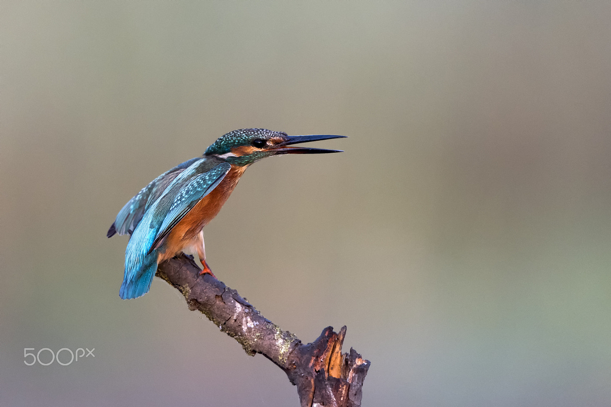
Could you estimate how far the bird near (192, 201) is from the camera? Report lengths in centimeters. 31.3
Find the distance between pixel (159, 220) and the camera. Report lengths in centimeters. 31.4
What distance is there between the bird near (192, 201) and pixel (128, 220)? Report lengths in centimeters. 6.3
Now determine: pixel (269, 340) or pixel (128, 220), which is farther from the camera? pixel (128, 220)
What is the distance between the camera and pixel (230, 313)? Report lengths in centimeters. 30.5
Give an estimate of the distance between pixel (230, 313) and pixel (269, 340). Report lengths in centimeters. 2.5
